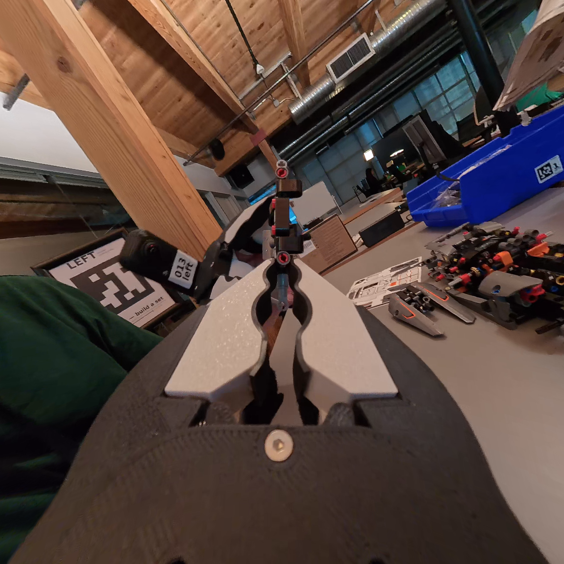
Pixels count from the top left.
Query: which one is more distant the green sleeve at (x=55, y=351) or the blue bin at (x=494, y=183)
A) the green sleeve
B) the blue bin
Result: B
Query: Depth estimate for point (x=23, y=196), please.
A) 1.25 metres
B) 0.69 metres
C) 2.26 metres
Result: C
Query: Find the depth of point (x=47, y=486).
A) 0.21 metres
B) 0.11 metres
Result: A
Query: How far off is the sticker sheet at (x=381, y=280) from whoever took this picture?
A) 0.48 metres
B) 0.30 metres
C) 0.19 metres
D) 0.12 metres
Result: A
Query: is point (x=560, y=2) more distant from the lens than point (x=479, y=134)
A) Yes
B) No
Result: B
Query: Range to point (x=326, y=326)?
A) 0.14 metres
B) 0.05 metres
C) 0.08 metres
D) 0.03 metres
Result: C
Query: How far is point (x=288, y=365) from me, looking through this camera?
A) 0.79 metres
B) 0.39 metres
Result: B
